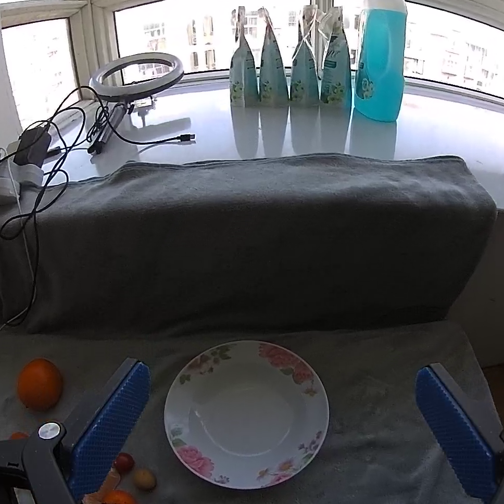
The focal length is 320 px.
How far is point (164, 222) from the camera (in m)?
0.327
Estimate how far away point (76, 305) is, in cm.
40.0
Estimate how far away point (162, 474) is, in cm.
28.1
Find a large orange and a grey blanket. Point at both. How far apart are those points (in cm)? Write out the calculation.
Large orange: pixel (39, 381), depth ≈ 31.3 cm
Grey blanket: pixel (305, 241), depth ≈ 35.0 cm
Offset in the image plane ≈ 38.5 cm
Depth offset = 35.0 − 31.3 = 3.7 cm
Distance = √(offset in the image plane² + depth offset²) = √(38.5² + 3.7²) = 38.7 cm
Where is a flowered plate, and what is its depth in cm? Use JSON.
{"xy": [245, 417], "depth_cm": 33.4}
